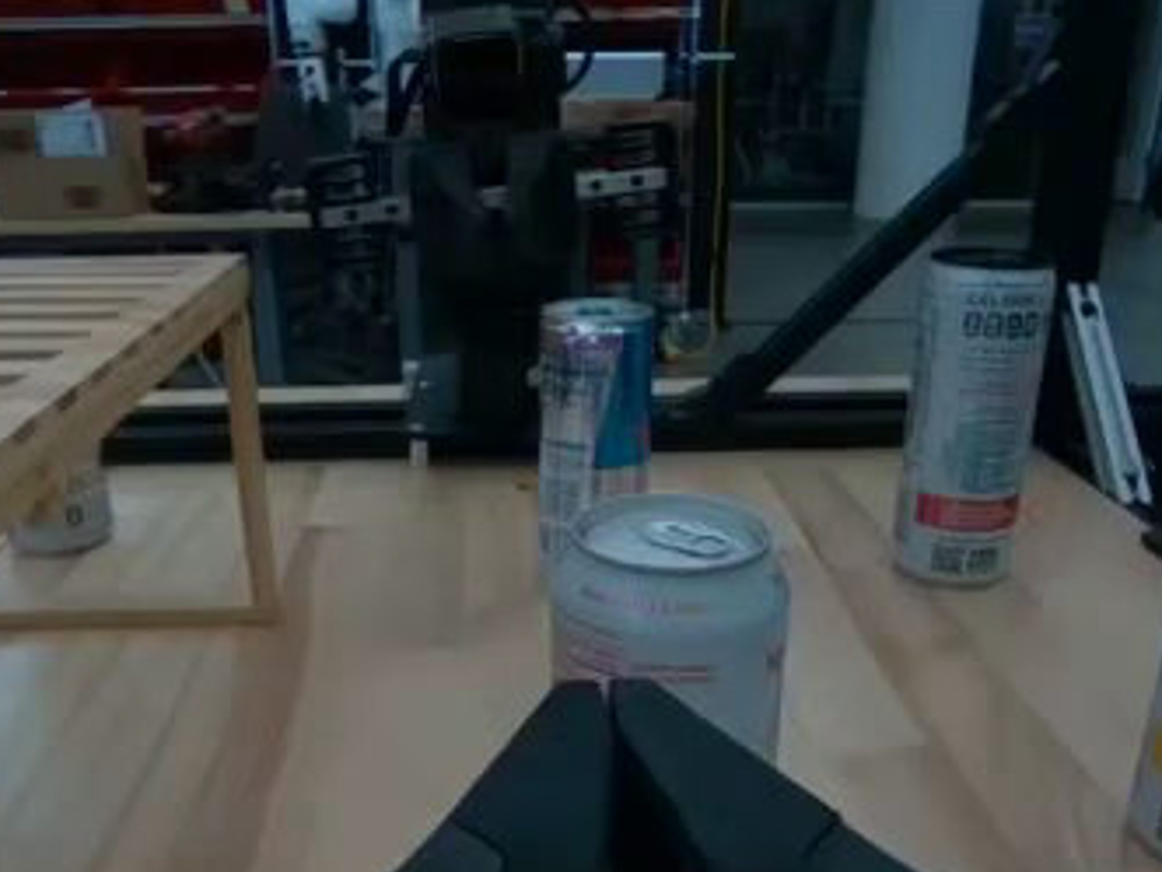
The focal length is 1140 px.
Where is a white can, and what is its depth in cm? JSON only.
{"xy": [670, 593], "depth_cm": 28.5}
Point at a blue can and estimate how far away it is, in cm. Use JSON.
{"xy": [600, 330], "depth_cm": 48.5}
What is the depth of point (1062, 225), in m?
0.71
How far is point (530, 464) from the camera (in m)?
0.75
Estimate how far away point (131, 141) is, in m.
2.90
